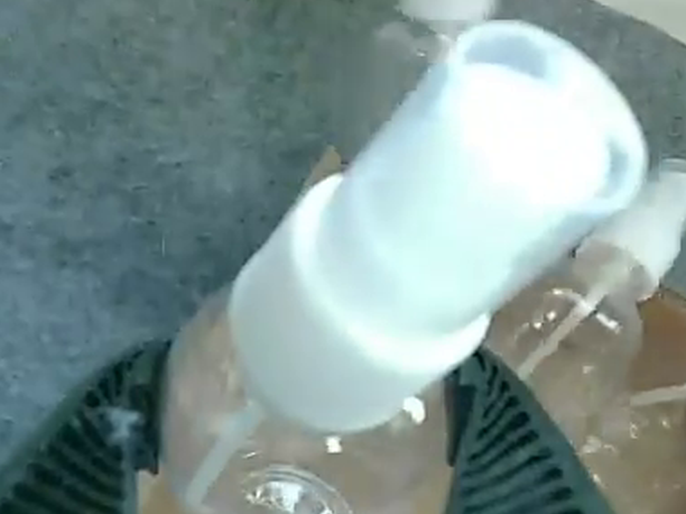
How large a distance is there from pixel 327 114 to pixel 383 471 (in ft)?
0.67

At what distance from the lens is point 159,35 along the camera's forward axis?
0.987 feet

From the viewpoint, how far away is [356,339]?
0.09 meters

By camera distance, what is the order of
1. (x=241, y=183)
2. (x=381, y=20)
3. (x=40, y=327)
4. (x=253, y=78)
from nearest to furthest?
(x=40, y=327), (x=241, y=183), (x=253, y=78), (x=381, y=20)

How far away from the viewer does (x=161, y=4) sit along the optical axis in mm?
309

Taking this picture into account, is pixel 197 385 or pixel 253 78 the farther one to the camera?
pixel 253 78

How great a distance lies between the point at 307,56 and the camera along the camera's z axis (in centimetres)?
31.0

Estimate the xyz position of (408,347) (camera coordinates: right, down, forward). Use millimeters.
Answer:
(7, 10, 92)

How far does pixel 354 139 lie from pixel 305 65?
1.49 inches

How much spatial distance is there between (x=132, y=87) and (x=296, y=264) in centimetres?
21.3

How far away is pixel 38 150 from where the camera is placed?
0.27 metres

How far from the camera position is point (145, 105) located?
283mm

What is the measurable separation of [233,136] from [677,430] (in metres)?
0.17

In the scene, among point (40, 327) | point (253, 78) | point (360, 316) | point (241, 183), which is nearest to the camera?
point (360, 316)

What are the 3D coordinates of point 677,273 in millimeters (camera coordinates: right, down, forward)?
(119, 6, 293)

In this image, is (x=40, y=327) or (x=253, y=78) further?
(x=253, y=78)

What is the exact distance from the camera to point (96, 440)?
0.320 ft

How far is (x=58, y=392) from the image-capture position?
228mm

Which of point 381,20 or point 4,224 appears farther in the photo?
point 381,20

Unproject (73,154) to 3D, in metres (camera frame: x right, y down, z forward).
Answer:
(-0.089, -0.034, 0.267)

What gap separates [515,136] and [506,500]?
43 millimetres

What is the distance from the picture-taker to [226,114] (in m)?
0.29
